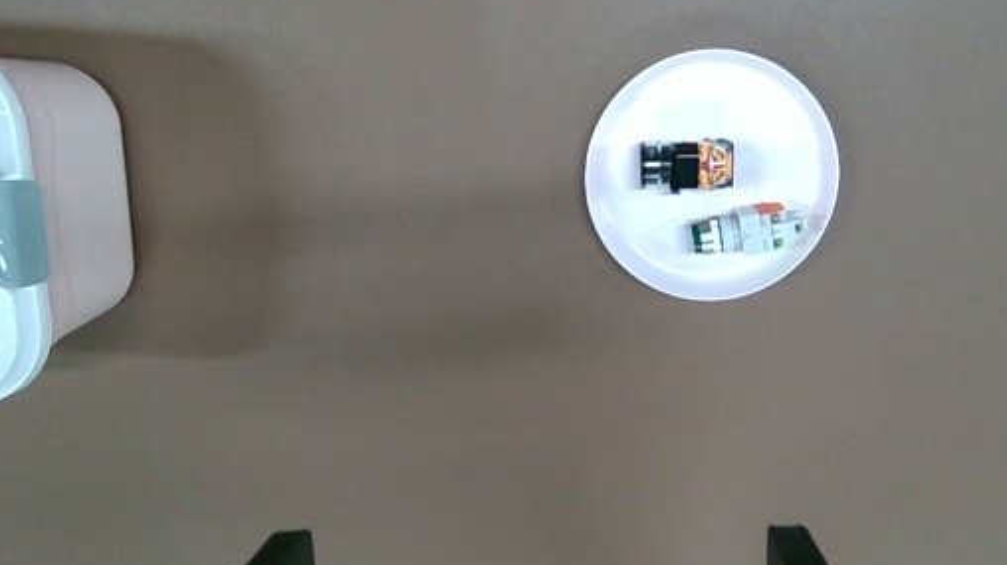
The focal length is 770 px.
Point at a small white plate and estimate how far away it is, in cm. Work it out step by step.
Location: (712, 92)
Edges: (585, 175), (837, 175)
Span in pixels = 837 − 585 = 252 px
Actual span ≈ 18.5 cm
Depth = focal length × actual span ÷ span in pixels = 770 × 18.5 ÷ 252 = 56.5 cm
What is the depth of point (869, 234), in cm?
58.2
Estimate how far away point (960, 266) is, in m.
0.584
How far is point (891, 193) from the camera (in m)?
0.574
